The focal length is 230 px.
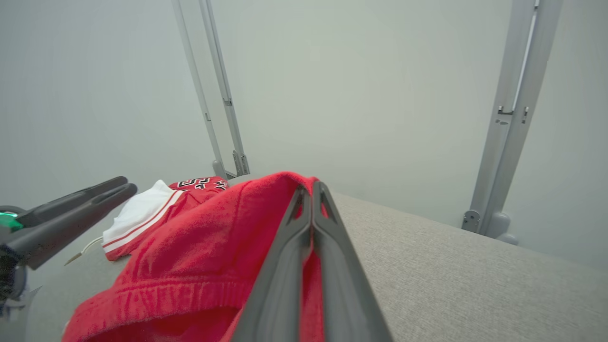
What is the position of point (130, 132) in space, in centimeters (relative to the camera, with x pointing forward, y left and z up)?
(80.9, 60.9, 13.3)

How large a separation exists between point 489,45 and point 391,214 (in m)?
0.397

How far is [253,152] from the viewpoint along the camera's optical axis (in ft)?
3.673

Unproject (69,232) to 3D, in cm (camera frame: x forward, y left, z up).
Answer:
(20.0, 20.9, -5.5)

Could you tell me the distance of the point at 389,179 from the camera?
71.7cm

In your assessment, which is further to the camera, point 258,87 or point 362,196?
point 258,87

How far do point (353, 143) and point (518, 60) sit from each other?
42.6cm

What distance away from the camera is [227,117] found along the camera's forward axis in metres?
1.104

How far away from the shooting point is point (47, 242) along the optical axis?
187 millimetres

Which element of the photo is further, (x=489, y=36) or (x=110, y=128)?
(x=110, y=128)

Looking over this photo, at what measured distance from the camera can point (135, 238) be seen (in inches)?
15.46

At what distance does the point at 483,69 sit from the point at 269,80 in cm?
65.5

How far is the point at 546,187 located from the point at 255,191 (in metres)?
0.668

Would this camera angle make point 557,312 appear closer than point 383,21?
Yes

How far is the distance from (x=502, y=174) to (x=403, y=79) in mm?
321

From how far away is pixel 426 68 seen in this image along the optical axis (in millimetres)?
544

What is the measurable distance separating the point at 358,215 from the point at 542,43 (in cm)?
47.0

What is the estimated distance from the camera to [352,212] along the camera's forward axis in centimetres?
43.0

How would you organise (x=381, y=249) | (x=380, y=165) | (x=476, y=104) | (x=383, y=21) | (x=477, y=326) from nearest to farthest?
(x=477, y=326) → (x=381, y=249) → (x=476, y=104) → (x=383, y=21) → (x=380, y=165)

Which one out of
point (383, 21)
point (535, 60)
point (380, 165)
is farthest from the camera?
point (380, 165)

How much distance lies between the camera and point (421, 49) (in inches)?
21.08

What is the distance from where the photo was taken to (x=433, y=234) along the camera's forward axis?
1.182ft

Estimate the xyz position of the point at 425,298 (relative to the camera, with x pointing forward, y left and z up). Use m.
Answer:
(0.259, -0.136, -0.143)
